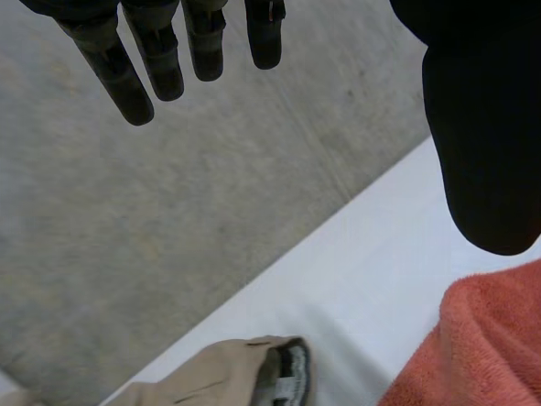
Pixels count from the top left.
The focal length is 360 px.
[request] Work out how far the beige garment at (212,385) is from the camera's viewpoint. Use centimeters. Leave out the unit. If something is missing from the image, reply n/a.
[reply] 35.7
